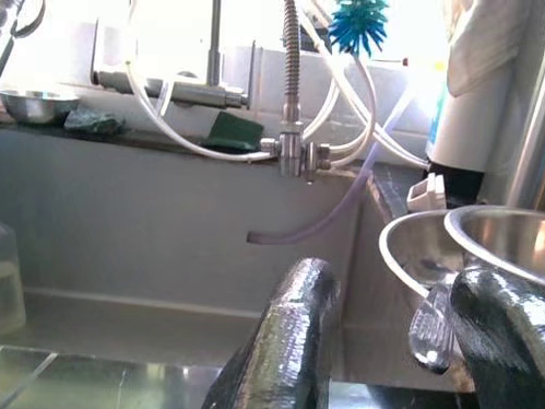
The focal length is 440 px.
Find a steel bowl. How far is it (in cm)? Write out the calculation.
Pixel: (27, 106)
Endpoints: (38, 124), (39, 91)
Apparent span = √((39 - 38)² + (124 - 91)²) = 33 px
Actual span ≈ 4.1 cm
Depth = focal length · actual span / apparent span = 440 · 4.1 / 33 = 54.7 cm
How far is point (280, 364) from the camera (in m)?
0.062
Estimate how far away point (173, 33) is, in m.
0.538
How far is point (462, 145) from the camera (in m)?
0.472
